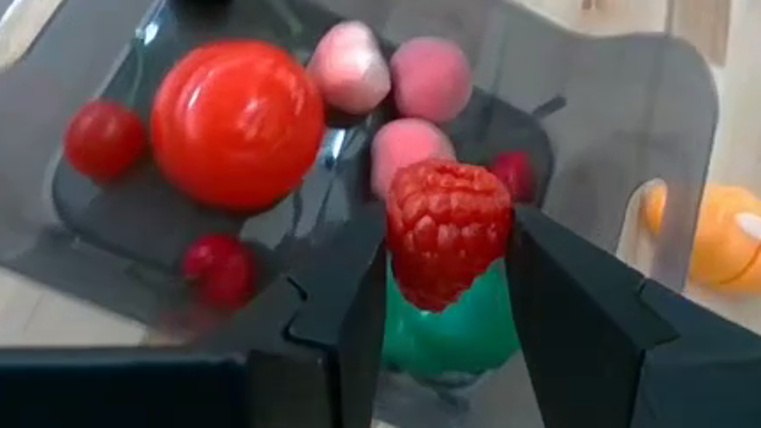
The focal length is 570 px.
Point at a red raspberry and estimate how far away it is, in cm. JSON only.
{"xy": [448, 199], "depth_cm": 10.0}
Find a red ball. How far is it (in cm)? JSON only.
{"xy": [236, 124], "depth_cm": 17.4}
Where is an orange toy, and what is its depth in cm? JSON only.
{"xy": [746, 250], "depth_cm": 23.7}
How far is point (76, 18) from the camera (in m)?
0.21
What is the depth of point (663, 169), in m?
0.19
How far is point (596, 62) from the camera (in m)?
0.21
